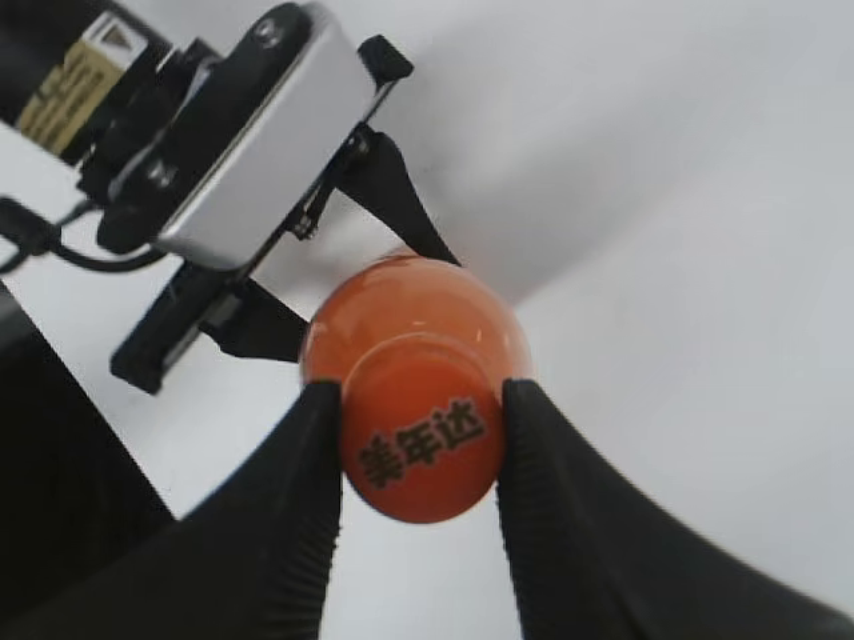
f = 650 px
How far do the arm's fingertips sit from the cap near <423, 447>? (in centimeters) 1.0
